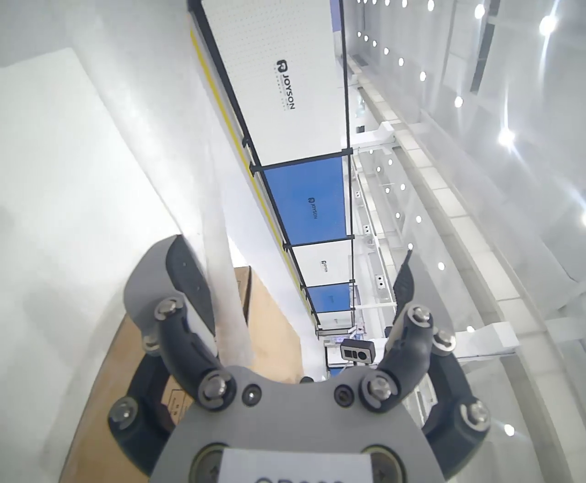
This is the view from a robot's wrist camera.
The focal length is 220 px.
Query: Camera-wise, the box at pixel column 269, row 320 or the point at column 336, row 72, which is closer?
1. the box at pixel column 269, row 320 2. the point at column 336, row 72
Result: 1
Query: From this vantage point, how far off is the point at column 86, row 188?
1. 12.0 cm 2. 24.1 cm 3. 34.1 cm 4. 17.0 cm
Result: 2
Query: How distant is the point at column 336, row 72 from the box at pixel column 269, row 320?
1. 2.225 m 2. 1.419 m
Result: 1
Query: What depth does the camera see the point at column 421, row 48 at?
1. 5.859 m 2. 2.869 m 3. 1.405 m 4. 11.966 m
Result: 1
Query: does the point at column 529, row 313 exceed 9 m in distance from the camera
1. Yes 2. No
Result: 2
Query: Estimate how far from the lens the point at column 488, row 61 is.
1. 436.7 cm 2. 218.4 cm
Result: 1
